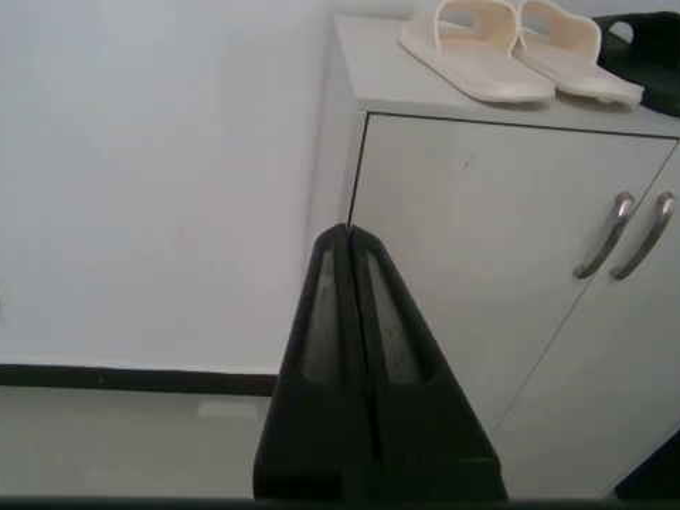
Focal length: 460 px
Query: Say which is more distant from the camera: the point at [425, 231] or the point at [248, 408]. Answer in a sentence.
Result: The farther one is the point at [248, 408].
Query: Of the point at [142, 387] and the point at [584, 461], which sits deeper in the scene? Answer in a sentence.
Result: The point at [142, 387], it's more distant.
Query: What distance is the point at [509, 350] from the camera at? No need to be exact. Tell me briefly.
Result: About 57 centimeters.
